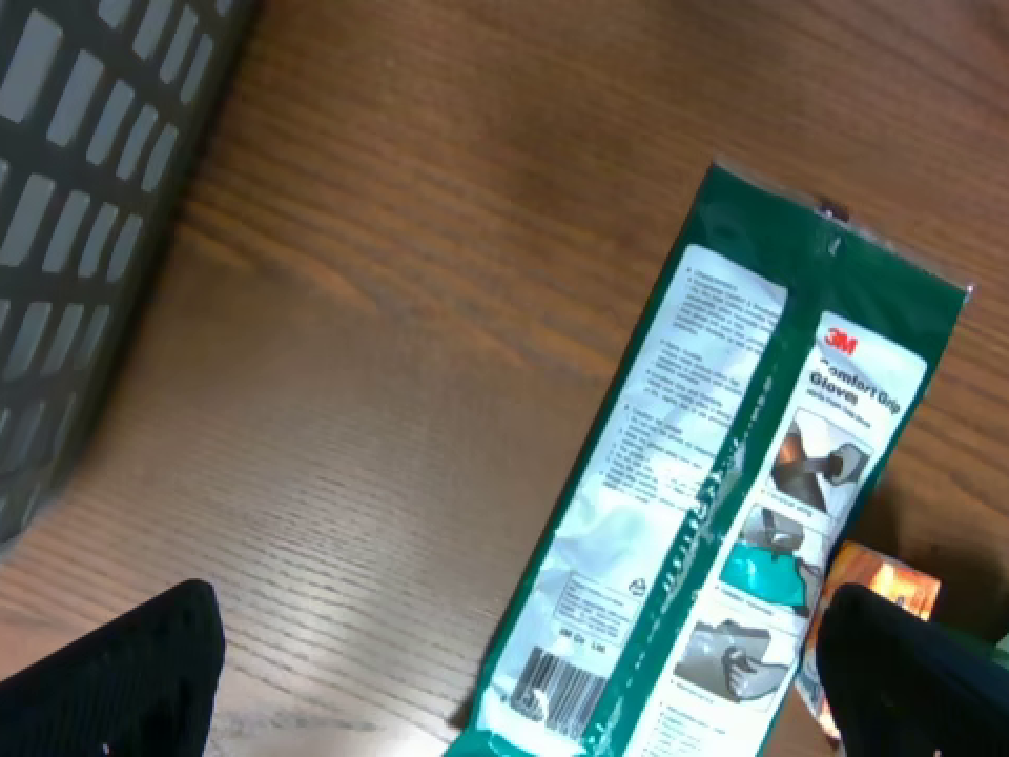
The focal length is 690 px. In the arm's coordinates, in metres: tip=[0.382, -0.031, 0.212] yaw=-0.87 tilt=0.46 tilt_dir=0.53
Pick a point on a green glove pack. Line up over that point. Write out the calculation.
Green glove pack: at (797, 324)
Going straight down, the gripper lands at: (474, 449)
Offset right in the image ≈ 0.148 m
Offset up in the image ≈ 0.057 m
Image right, in the arm's axes = (cos(yaw), sin(yaw)) = (cos(-0.87), sin(-0.87)) = (0.645, -0.764)
Image up, in the arm's axes = (-sin(yaw), cos(yaw)) = (0.764, 0.645)
Move = offset right × image right + offset up × image up = 0.148 × (0.645, -0.764) + 0.057 × (0.764, 0.645) = (0.139, -0.076) m
Target = tip + move = (0.382, -0.031) + (0.139, -0.076) = (0.521, -0.107) m
Distance to move = √(0.139² + (-0.076)²) = 0.158 m
Lined up to begin with (within 0.02 m)? 0.158 ≥ 0.02, so no
